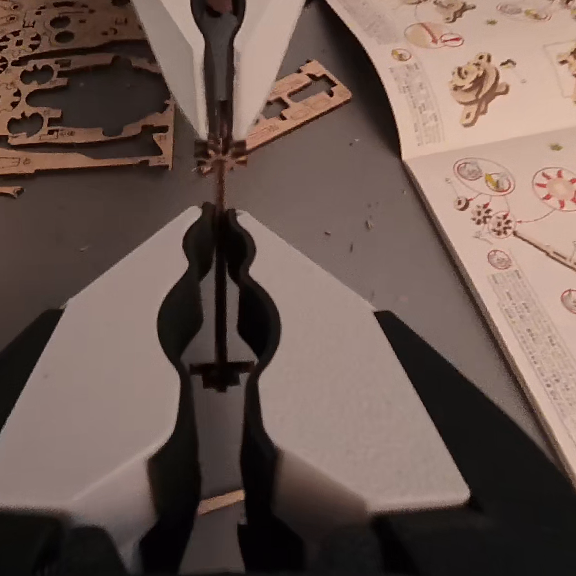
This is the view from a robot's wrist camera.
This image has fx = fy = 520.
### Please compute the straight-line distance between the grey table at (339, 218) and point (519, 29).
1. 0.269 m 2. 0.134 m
2.

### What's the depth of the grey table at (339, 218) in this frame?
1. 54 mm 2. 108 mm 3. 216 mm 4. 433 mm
3.

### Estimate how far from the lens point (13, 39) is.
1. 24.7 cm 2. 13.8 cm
1.

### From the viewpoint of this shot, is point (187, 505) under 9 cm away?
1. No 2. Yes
1.

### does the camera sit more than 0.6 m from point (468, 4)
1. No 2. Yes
1.

